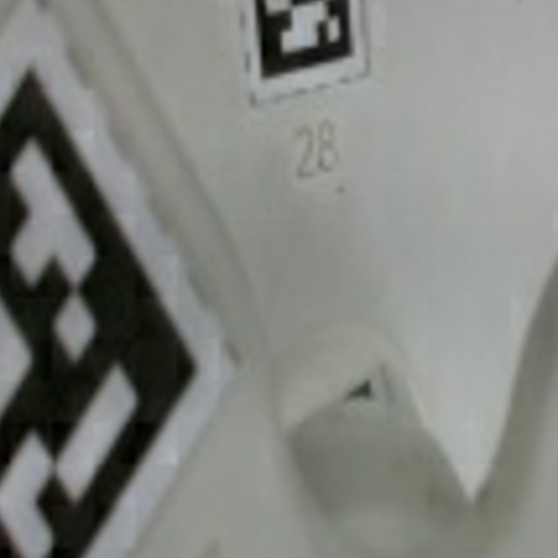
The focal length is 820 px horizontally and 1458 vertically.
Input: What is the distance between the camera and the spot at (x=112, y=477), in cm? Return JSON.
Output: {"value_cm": 7.2}
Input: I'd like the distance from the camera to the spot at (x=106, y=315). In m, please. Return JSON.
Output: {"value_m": 0.072}
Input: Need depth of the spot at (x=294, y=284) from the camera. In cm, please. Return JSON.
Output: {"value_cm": 18.4}
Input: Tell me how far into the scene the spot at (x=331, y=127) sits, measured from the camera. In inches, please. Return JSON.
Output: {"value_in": 7.2}
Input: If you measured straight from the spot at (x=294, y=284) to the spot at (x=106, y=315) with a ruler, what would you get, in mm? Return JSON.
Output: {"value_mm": 114}
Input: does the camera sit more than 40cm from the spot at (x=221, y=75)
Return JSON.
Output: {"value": false}
